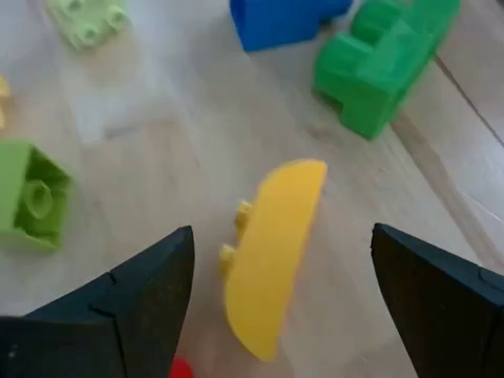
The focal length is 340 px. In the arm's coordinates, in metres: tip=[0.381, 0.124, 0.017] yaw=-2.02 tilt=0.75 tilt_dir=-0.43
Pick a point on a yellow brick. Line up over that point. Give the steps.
Yellow brick: at (270, 257)
Where the gripper would land: (293, 245)
Offset right in the picture ≈ -0.007 m
Offset up in the picture ≈ -0.006 m
Picture right, in the arm's axes = (cos(yaw), sin(yaw)) = (cos(-2.02), sin(-2.02)) = (-0.434, -0.901)
Picture up, in the arm's axes = (-sin(yaw), cos(yaw)) = (0.901, -0.434)
Move = offset right × picture right + offset up × picture up = -0.007 × (-0.434, -0.901) + (-0.006) × (0.901, -0.434) = (-0.002, 0.009) m
Target = tip + move = (0.381, 0.124) + (-0.002, 0.009) = (0.379, 0.133) m
Distance to move = √((-0.002)² + 0.009²) = 0.009 m
Lined up before moving (within 0.02 m)? 0.009 < 0.02, so yes
